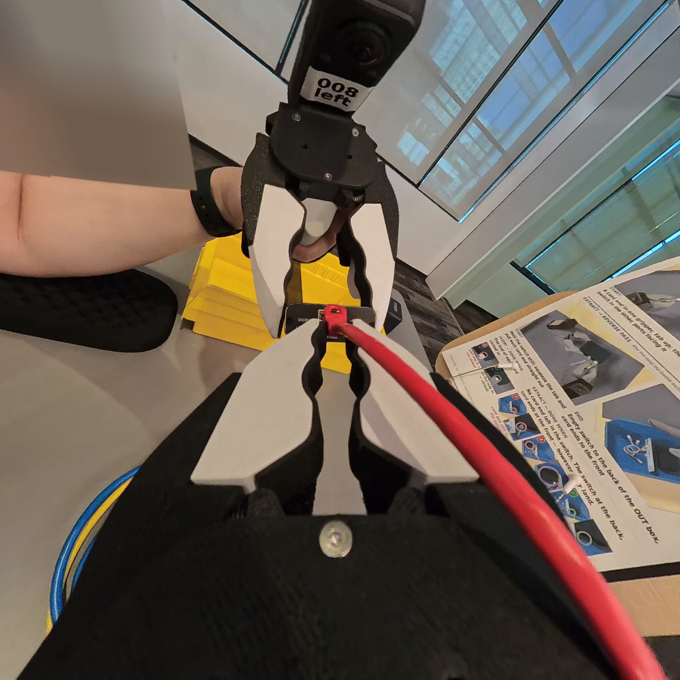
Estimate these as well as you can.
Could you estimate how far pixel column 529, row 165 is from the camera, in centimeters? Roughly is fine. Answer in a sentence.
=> From the viewpoint of this photo, pixel column 529, row 165 is 287 centimeters away.
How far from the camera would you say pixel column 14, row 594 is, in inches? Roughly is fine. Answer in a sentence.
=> From the viewpoint of this photo, pixel column 14, row 594 is 8 inches away.
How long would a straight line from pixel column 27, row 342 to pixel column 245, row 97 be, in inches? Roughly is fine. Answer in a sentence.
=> A string stretched from pixel column 27, row 342 to pixel column 245, row 97 would measure 106 inches.
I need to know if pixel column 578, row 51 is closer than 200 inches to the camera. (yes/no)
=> Yes.
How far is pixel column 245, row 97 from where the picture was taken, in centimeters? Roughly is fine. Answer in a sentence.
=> In camera coordinates, pixel column 245, row 97 has a depth of 218 centimeters.
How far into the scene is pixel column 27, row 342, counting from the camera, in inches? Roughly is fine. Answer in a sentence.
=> In this image, the depth of pixel column 27, row 342 is roughly 11 inches.
